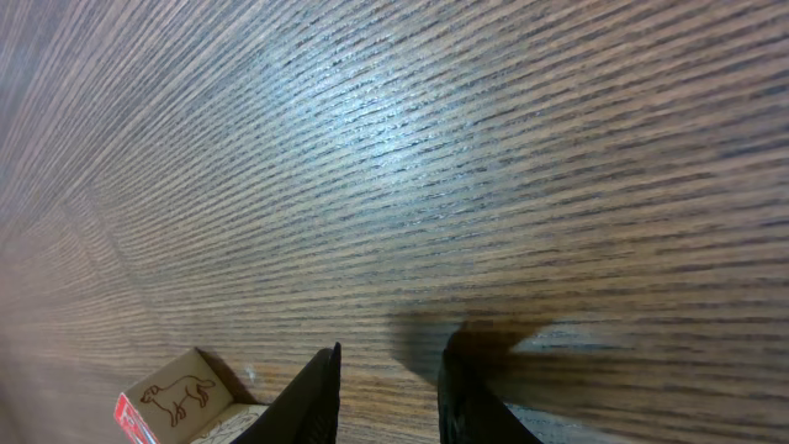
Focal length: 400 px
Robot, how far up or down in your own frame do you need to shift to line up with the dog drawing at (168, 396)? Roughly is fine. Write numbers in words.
Five centimetres down.
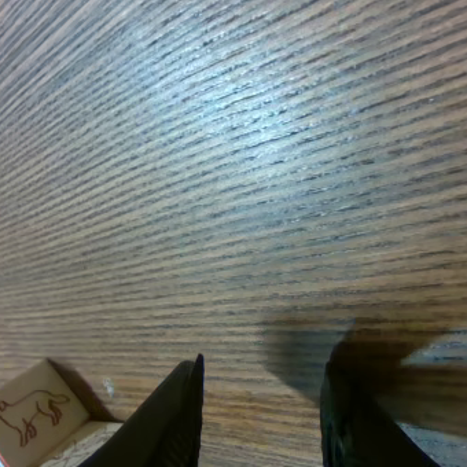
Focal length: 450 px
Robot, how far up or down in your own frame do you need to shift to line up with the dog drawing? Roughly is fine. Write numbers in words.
Five centimetres down.
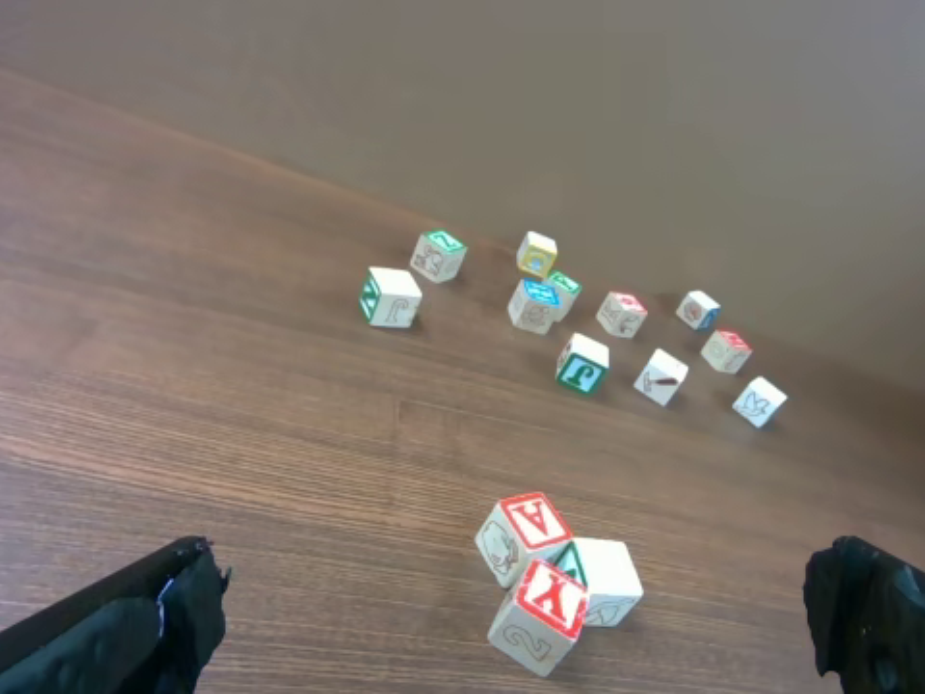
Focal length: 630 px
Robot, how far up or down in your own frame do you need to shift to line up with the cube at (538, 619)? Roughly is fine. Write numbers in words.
Fourteen centimetres down.
